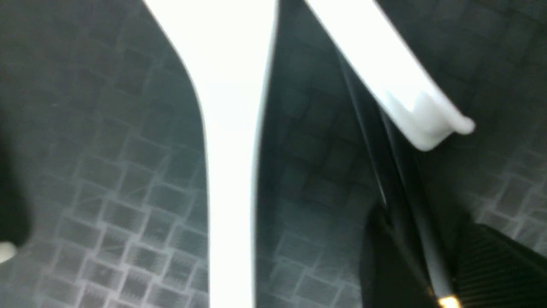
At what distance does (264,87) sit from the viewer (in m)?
0.10

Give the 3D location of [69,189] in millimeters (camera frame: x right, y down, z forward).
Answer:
(-63, 9, 118)

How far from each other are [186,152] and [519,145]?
9.4cm

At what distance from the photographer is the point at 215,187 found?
108 mm

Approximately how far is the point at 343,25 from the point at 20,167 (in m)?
0.10

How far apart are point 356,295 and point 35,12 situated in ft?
0.41

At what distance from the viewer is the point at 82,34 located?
0.11m

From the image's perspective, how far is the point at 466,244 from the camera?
0.352 ft

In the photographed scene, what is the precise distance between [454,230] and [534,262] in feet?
0.07

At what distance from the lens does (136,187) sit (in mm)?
117

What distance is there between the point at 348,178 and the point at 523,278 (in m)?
0.05

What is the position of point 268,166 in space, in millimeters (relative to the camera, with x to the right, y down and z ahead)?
(-2, 2, 105)

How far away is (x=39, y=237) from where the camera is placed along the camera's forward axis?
0.12 meters

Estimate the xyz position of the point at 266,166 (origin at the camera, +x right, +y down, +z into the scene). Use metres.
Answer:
(-0.003, 0.002, 0.105)

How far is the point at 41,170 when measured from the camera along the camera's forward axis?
11.7cm

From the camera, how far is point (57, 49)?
11.1 cm

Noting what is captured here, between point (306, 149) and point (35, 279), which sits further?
point (35, 279)

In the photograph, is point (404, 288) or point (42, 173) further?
point (42, 173)

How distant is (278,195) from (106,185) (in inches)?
2.09

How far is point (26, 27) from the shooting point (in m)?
0.11
